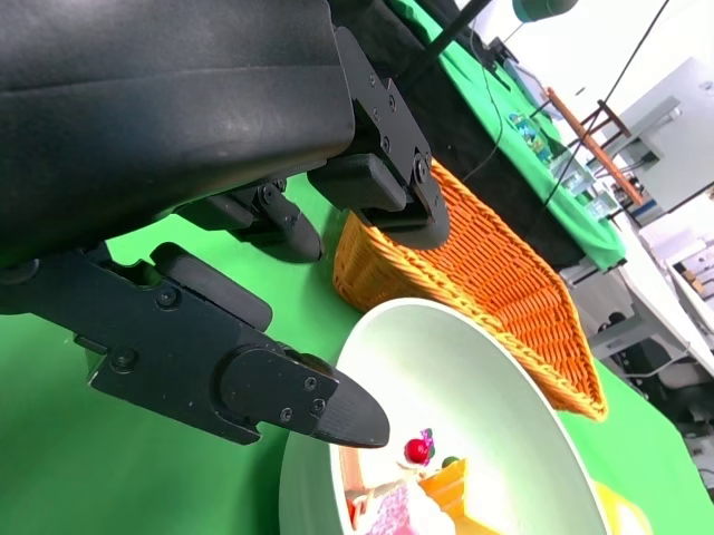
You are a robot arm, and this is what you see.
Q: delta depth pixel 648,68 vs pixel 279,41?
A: 174.4 centimetres
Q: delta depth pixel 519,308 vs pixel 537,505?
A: 21.1 centimetres
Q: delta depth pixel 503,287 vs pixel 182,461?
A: 27.8 centimetres
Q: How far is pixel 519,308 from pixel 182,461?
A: 38.1 centimetres
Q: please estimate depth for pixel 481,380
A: 30.7 centimetres
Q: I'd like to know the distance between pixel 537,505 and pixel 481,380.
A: 8.3 centimetres
